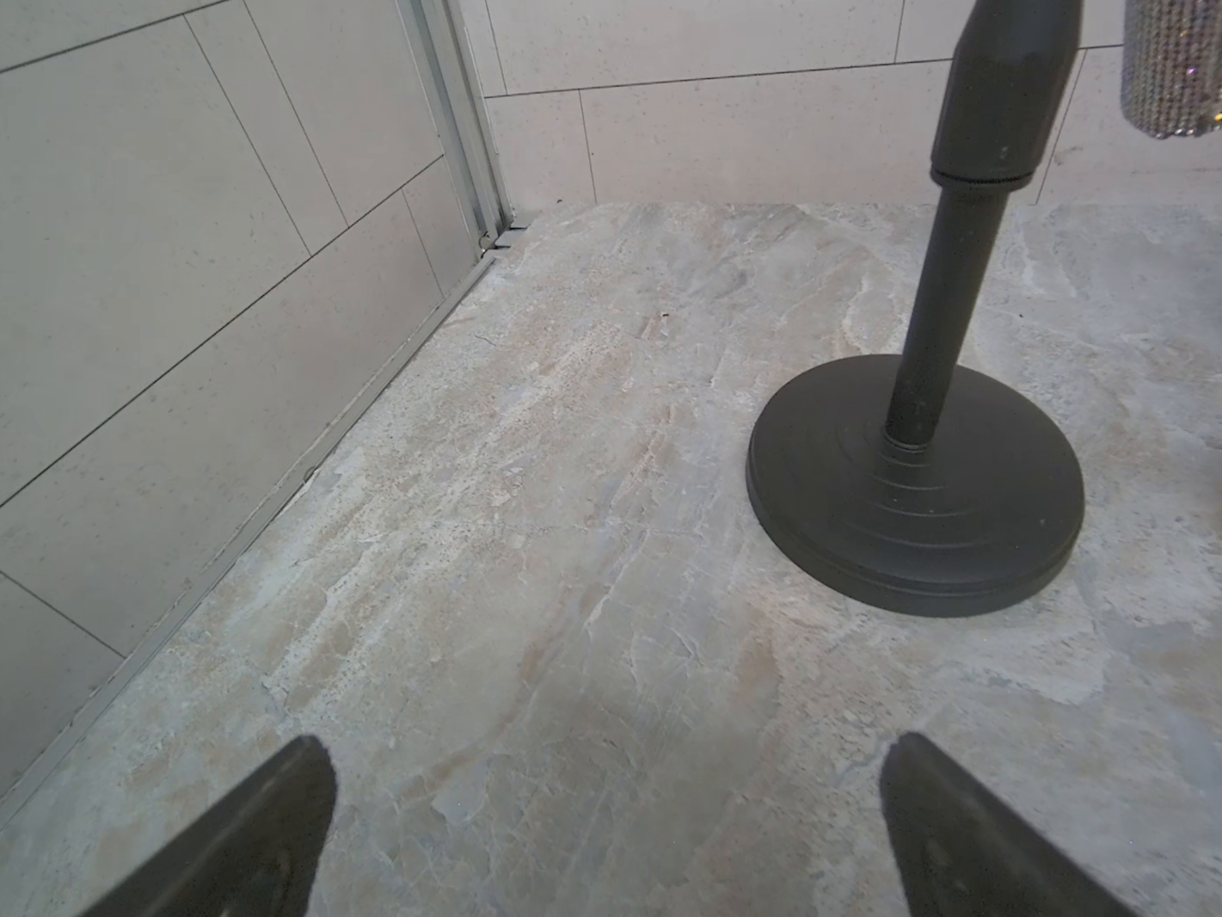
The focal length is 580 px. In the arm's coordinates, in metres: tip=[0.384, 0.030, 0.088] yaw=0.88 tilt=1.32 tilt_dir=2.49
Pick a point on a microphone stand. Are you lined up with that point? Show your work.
Microphone stand: pixel (913, 477)
Spot straight below the gripper: (659, 879)
Offset right in the picture ≈ 0.095 m
Offset up in the picture ≈ 0.097 m
Picture right, in the arm's axes = (cos(yaw), sin(yaw)) = (cos(0.88), sin(0.88)) = (0.637, 0.771)
Picture up, in the arm's axes = (-sin(yaw), cos(yaw)) = (-0.771, 0.637)
Move = offset right × picture right + offset up × picture up = 0.095 × (0.637, 0.771) + 0.097 × (-0.771, 0.637) = (-0.014, 0.135) m
Target = tip + move = (0.384, 0.030) + (-0.014, 0.135) = (0.370, 0.165) m
Distance to move = √((-0.014)² + 0.135²) = 0.136 m
Lined up (within 0.02 m)? 0.136 ≥ 0.02, so no
